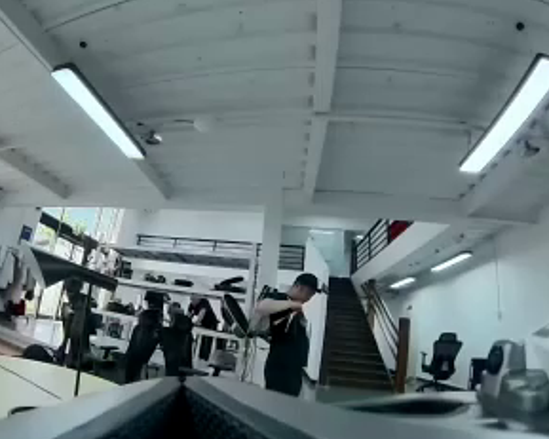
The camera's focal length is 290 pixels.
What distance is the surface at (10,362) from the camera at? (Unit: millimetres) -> About 730 mm.
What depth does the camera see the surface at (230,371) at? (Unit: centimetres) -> About 227.5 cm.
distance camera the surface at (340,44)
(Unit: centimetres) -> 157.9 cm or so.
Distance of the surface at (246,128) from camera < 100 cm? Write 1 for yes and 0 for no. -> 0
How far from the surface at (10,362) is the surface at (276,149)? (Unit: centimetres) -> Estimated: 244.8 cm.
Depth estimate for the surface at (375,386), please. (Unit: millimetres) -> It's 4133 mm away.
